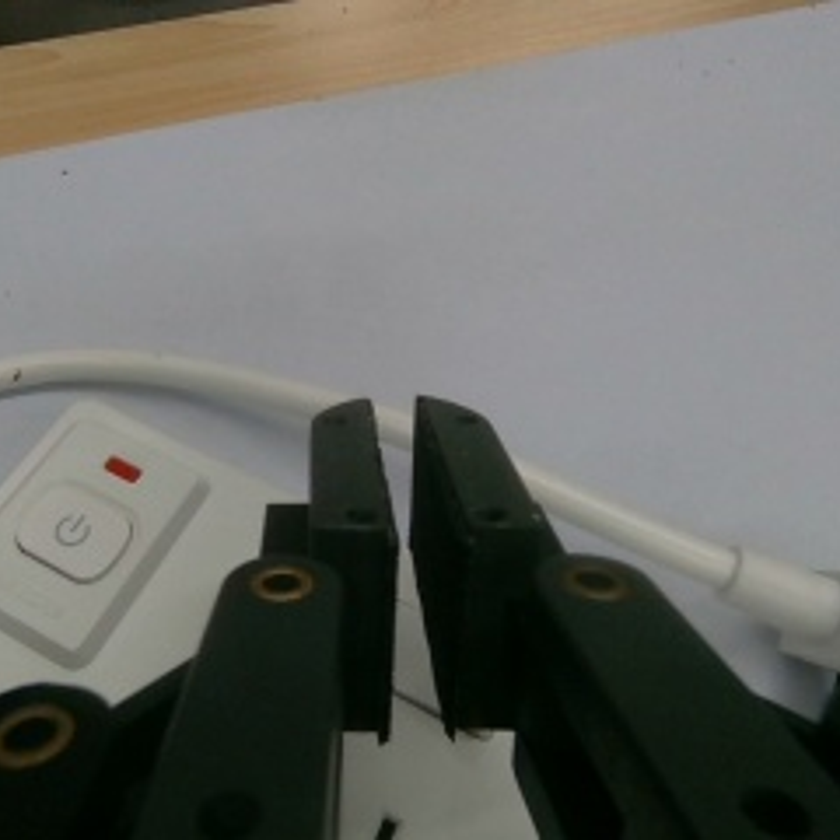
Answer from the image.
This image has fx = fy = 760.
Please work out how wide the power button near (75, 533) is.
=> 1.7 centimetres
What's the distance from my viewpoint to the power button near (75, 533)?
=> 12.6 centimetres
